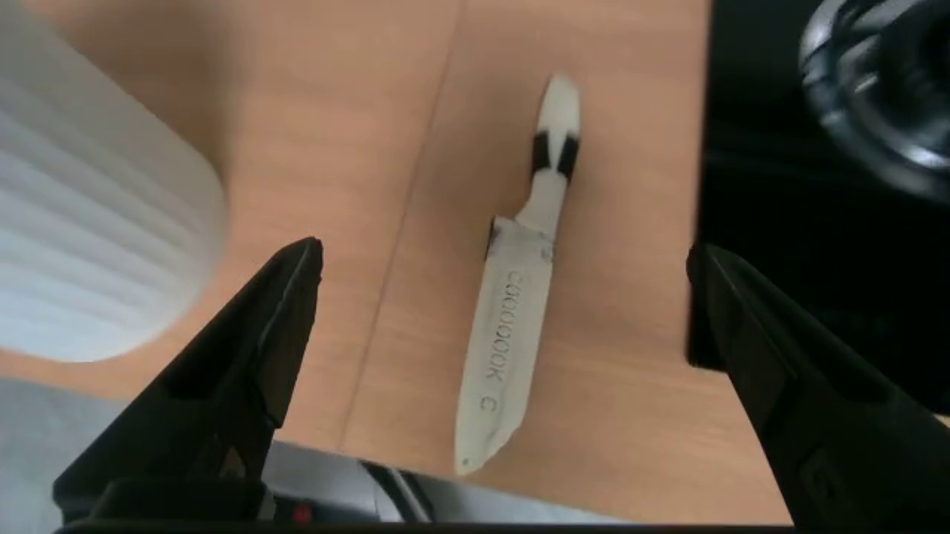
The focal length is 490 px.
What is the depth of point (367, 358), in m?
0.321
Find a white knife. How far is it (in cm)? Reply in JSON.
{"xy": [506, 334], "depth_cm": 30.9}
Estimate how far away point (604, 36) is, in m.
0.415
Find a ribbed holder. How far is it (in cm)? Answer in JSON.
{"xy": [89, 223], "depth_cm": 22.8}
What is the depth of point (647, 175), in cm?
36.3
